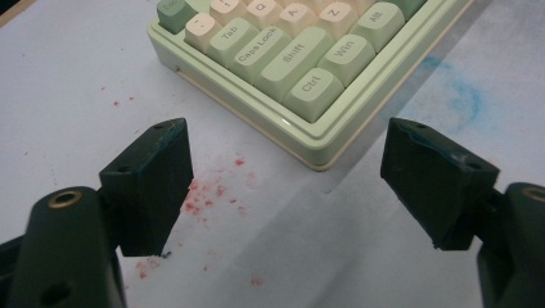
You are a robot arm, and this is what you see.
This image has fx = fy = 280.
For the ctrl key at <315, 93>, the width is 0.022 meters.
